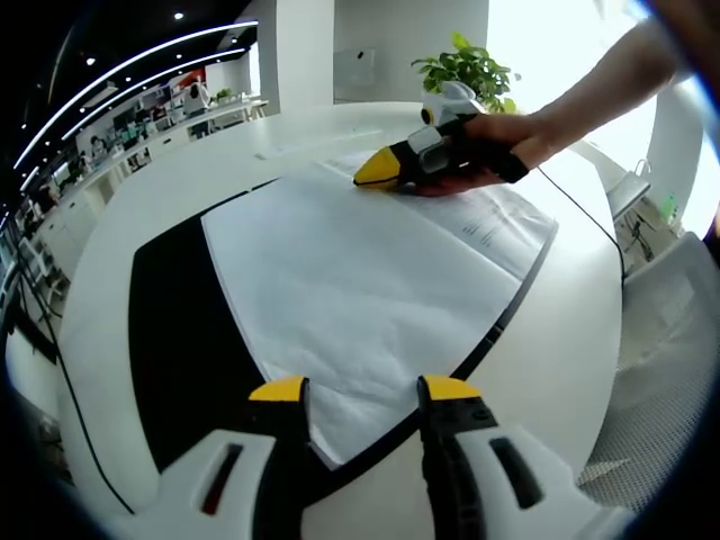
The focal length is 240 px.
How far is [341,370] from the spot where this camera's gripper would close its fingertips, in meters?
0.018

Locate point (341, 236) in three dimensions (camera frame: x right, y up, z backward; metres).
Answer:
(-0.018, 0.029, -0.204)

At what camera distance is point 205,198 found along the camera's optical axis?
27.8 centimetres

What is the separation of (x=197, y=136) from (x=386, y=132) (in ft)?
14.562

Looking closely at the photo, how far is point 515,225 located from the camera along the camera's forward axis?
220 millimetres

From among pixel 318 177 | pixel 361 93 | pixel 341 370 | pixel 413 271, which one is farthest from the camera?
pixel 361 93

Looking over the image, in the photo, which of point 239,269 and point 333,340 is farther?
point 239,269

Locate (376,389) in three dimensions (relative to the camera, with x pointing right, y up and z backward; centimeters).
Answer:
(0.7, -6.5, -11.8)

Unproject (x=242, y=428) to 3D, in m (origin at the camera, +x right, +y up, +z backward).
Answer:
(-0.042, -0.055, -0.061)

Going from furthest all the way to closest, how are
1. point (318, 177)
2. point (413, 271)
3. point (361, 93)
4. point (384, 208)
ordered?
point (361, 93) > point (318, 177) > point (384, 208) > point (413, 271)

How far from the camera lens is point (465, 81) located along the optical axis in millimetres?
542

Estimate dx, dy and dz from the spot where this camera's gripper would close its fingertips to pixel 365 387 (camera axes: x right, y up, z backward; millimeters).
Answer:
(-2, -6, -3)

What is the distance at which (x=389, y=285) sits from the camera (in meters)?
0.167

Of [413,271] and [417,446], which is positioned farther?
[413,271]

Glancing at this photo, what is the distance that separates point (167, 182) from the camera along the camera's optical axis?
35.4 cm

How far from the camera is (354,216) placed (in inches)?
8.71

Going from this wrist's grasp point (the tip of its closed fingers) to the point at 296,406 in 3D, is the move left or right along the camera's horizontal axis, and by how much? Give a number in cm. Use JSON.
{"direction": "left", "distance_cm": 3.0}

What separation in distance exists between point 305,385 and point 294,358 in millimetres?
34

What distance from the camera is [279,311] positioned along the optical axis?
0.502ft

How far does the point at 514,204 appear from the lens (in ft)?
0.832

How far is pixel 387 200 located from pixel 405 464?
0.226 meters

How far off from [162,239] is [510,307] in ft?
1.231

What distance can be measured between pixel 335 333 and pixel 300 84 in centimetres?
294.7

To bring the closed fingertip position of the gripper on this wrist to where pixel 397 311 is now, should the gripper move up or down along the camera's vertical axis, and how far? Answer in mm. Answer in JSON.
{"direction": "up", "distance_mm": 32}

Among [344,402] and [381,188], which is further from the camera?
[381,188]

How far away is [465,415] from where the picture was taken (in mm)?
66

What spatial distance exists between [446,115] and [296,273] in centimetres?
23.6
